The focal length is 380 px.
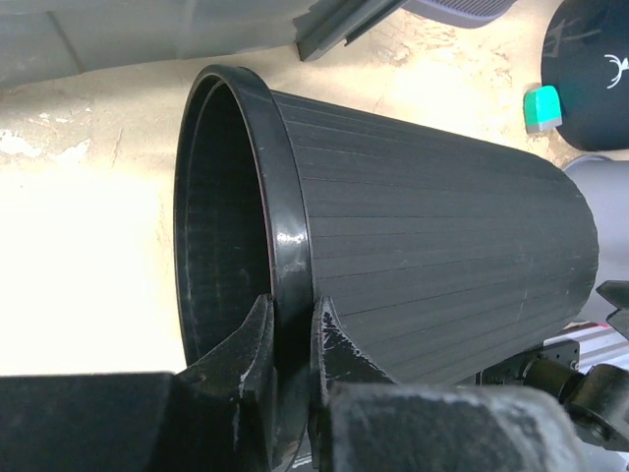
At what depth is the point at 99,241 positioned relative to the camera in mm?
313

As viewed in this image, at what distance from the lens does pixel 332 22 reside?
0.278m

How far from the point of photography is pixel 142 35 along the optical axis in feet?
0.821

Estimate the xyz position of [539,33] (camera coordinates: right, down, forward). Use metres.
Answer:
(0.281, -0.263, 0.483)

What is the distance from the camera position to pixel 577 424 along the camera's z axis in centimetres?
42.1

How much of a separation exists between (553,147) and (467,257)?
438 millimetres

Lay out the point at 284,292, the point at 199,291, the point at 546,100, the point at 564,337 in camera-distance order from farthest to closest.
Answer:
the point at 564,337, the point at 546,100, the point at 199,291, the point at 284,292

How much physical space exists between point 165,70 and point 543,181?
0.304m

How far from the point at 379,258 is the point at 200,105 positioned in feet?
0.441

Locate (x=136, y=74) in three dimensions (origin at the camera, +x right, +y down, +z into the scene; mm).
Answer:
(-150, -135, 310)

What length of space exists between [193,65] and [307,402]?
34.8 cm

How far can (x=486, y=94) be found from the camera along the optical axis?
460mm

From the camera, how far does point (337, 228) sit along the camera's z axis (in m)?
0.141

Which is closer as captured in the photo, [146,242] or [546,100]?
[146,242]

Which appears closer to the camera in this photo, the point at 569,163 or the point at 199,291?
the point at 199,291

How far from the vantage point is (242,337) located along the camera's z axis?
9.8 centimetres

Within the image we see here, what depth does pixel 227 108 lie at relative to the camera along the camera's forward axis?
0.708 ft

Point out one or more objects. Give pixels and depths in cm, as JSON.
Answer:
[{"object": "container", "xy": [423, 247], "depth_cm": 16.6}]
